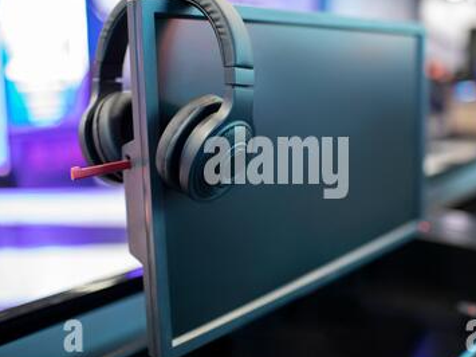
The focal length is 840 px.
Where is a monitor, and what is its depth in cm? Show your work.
Position in the image: (270, 219)
Edges: (149, 348), (364, 20)
Apparent size = √((364 - 149)² + (348 - 20)²) = 392 px
Real size ≈ 43.5 cm
Distance from the camera = focal length · real size / apparent size = 840 · 43.5 / 392 = 93.2 cm
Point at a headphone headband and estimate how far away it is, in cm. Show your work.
Position in the image: (197, 0)
Edges: (101, 32), (246, 30)
Apparent size = √((246 - 101)² + (32 - 30)²) = 145 px
Real size ≈ 13.4 cm
Distance from the camera = focal length · real size / apparent size = 840 · 13.4 / 145 = 77.6 cm
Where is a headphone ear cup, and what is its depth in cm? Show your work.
Position in the image: (181, 134)
Edges: (160, 175), (204, 95)
Apparent size = √((204 - 160)² + (175 - 95)²) = 91 px
Real size ≈ 8.3 cm
Distance from the camera = focal length · real size / apparent size = 840 · 8.3 / 91 = 76.6 cm
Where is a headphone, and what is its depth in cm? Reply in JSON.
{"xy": [187, 118], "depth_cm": 76.8}
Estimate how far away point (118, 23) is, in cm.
83.0
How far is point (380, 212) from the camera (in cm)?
112.7
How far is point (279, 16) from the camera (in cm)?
90.5
